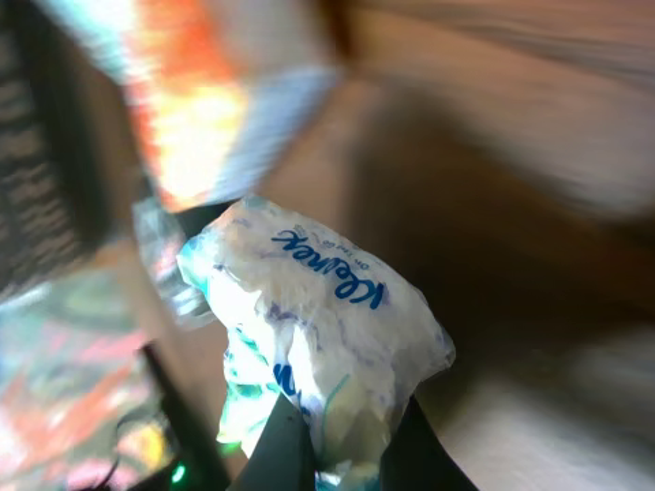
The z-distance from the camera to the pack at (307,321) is 0.081 meters.
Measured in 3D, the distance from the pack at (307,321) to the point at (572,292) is 0.045 meters.
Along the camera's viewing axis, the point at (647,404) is 0.067 meters out.
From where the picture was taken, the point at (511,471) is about 0.096 meters away.
